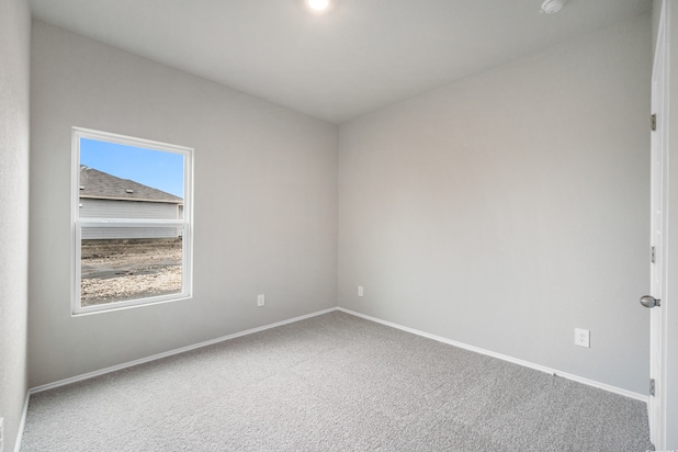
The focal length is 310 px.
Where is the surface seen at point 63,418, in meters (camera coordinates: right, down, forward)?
(-1.68, 1.17, 1.89)

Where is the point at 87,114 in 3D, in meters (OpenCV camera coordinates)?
(-1.93, -0.85, 2.40)

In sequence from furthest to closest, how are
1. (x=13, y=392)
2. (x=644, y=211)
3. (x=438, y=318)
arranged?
(x=438, y=318)
(x=644, y=211)
(x=13, y=392)

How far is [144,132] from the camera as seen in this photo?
2678 millimetres

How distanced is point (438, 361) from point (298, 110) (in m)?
3.16

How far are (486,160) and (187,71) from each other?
290cm

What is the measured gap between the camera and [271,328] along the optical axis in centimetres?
354

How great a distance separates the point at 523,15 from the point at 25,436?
3.99 m

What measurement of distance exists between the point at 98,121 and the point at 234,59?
3.90ft

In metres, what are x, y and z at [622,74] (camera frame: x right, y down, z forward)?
(1.96, -1.05, 2.14)

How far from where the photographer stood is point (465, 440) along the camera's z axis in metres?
1.70

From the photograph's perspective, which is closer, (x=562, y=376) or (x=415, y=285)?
(x=562, y=376)

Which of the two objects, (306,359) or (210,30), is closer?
(210,30)

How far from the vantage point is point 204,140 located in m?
3.04

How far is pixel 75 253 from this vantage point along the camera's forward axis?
239 cm

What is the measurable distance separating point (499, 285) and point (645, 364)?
102 cm

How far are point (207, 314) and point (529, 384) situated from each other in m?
2.84

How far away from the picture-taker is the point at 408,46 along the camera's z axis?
2486mm

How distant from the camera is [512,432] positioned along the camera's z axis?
1754 mm

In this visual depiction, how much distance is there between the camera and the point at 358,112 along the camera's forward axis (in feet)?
12.9

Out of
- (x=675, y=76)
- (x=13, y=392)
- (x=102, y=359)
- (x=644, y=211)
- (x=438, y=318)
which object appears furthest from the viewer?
(x=438, y=318)

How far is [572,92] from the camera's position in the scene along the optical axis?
2.35 metres

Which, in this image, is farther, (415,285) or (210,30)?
(415,285)
